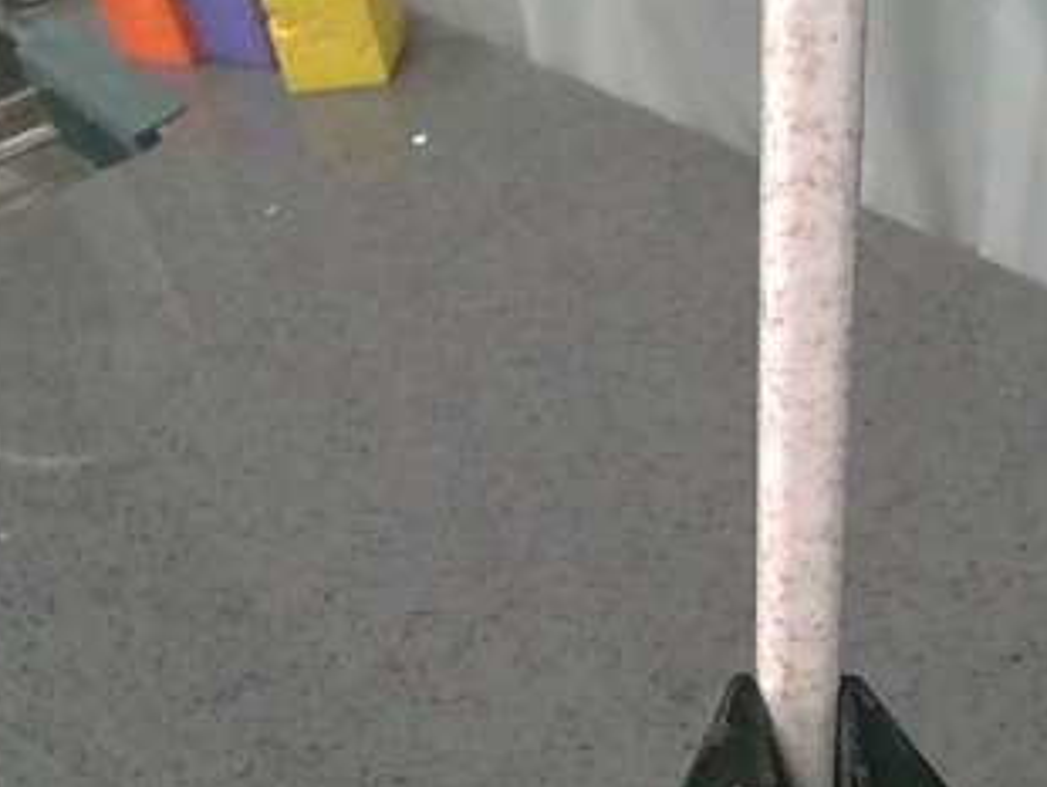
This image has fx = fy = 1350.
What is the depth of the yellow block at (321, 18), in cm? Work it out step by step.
True size ~ 7.4 cm
Edge pixels: (270, 25), (401, 8)
Apparent size = sqrt((401 - 270)**2 + (25 - 8)**2) = 132 px
Depth = focal length * true size / apparent size = 1350 * 7.4 / 132 = 75.7 cm
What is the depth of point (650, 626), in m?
0.437
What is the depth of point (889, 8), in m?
0.547
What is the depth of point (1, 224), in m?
0.714
